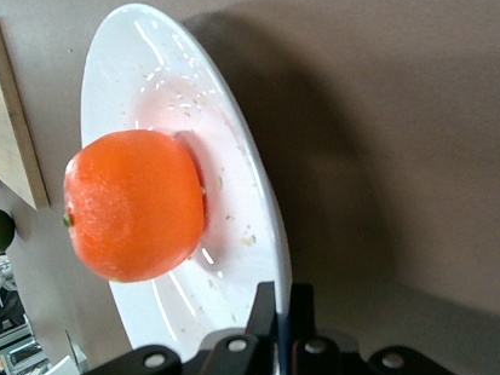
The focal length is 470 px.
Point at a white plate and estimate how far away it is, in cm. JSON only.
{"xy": [149, 76], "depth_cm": 21.9}
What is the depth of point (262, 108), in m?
0.195
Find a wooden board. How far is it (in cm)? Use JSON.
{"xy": [11, 151], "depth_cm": 60.9}
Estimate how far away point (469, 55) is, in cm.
12.3
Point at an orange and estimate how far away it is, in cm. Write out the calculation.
Pixel: (132, 185)
Opposite edges: (129, 131), (139, 279)
Size in the image = √((139 − 129)² + (279 − 131)²) = 148 px
True size ≈ 6.7 cm
Distance from the camera = focal length × true size ÷ size in the image = 470 × 6.7 ÷ 148 = 21.3 cm
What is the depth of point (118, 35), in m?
0.203
